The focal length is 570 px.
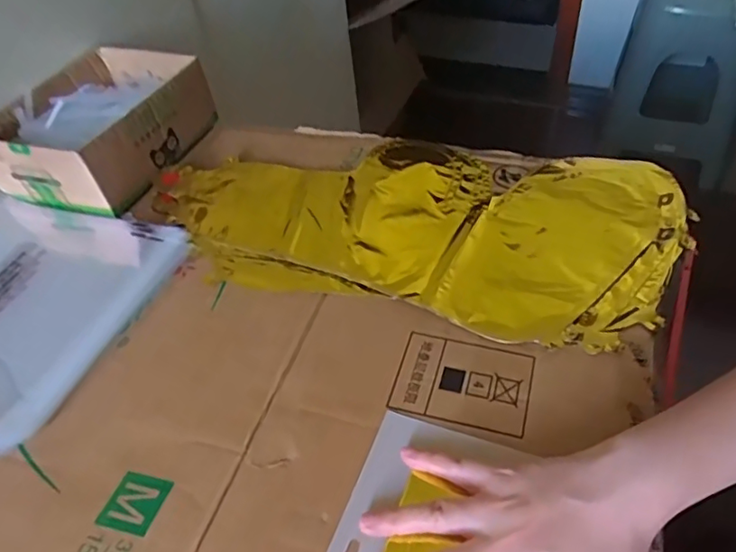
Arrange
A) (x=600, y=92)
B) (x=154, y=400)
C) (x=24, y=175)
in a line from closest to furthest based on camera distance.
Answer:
(x=154, y=400), (x=24, y=175), (x=600, y=92)

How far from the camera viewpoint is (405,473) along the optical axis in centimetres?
34.2

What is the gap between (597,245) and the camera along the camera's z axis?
460 mm

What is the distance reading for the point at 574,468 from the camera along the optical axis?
299mm

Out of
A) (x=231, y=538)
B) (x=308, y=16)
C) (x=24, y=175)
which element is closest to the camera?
(x=231, y=538)

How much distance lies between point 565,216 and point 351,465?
28.2cm

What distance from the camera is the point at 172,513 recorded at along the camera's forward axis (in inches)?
13.23

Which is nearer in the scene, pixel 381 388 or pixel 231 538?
pixel 231 538

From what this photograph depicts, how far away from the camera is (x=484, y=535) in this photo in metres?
0.294

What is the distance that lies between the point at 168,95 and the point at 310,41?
36.84 inches

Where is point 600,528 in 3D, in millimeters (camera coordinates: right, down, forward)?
(116, 127, 273)

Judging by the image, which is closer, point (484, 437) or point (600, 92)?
point (484, 437)

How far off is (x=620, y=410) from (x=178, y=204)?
0.414 metres

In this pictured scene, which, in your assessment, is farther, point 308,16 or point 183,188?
point 308,16

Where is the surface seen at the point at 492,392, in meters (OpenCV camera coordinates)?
(0.085, 0.079, 0.377)

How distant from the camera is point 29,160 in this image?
20.62 inches

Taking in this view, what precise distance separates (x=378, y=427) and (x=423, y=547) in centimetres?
7.8

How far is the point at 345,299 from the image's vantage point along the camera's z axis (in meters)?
0.437

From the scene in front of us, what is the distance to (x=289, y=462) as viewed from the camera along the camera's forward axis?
354 mm

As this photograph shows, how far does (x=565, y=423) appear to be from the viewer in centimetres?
35.5

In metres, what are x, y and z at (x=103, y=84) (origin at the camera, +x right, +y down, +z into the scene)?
(-0.287, -0.208, 0.660)

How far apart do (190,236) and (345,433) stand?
0.239 metres

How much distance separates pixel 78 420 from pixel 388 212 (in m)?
0.287
